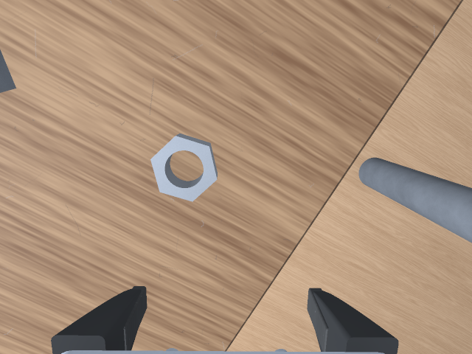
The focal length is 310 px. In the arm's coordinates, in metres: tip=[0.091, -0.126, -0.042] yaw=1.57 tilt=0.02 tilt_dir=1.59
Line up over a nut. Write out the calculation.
Nut: at (176, 184)
Spot straight below the gripper: (226, 251)
Error right in the picture ≈ -0.029 m
Error up in the picture ≈ 0.047 m
Picture right, in the arm's axes = (cos(yaw), sin(yaw)) = (cos(1.57), sin(1.57)) = (0.001, 1.000)
Picture up, in the arm's axes = (-sin(yaw), cos(yaw)) = (-1.000, 0.001)
Move = error right × picture right + error up × picture up = -0.029 × (0.001, 1.000) + 0.047 × (-1.000, 0.001) = (-0.047, -0.029) m
Goal = tip + move = (0.091, -0.126) + (-0.047, -0.029) = (0.044, -0.155) m
Distance to move = √((-0.047)² + (-0.029)²) = 0.055 m
Lined up already (within 0.02 m)? 0.055 ≥ 0.02, so no
